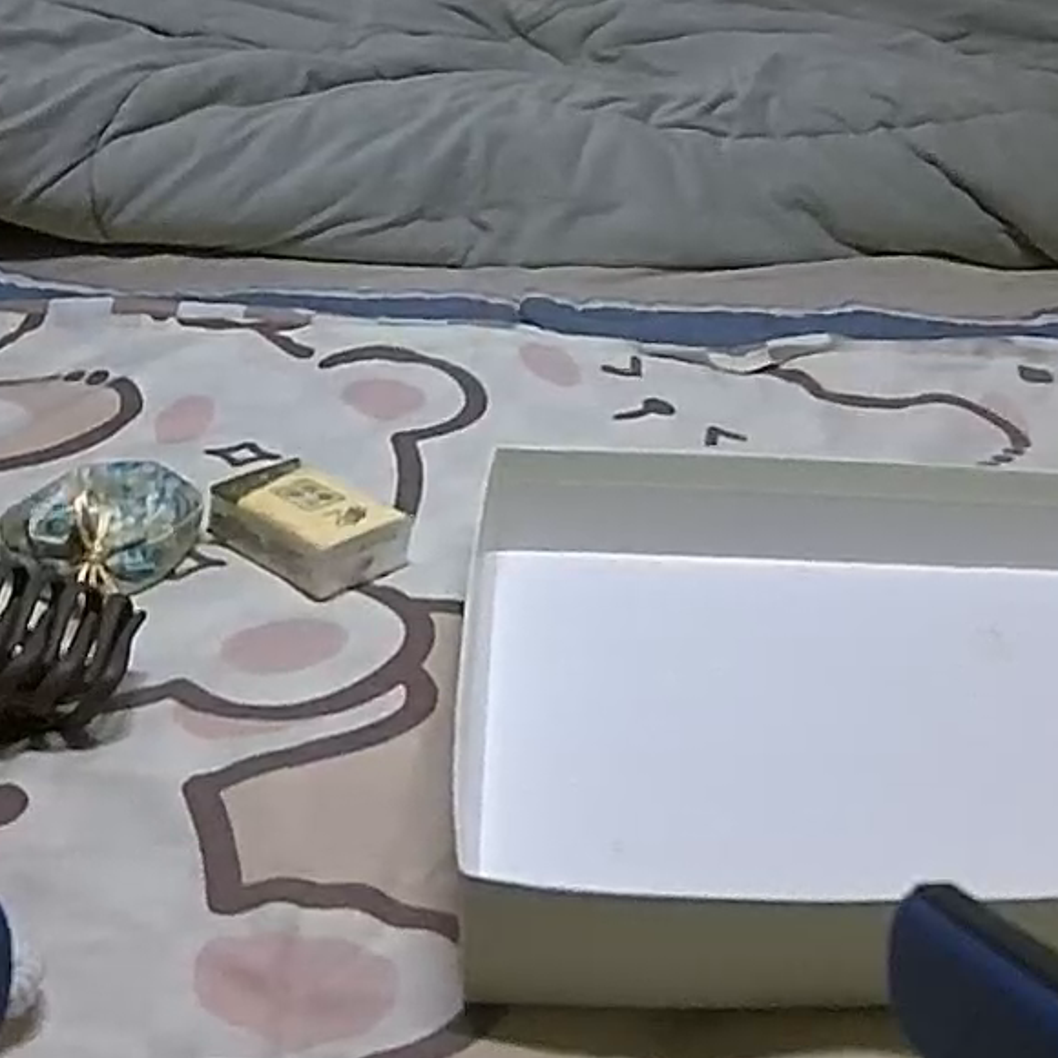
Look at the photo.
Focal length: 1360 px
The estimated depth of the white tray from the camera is 50.1 cm.
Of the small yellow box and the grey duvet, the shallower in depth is the small yellow box.
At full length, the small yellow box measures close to 8.3 cm.
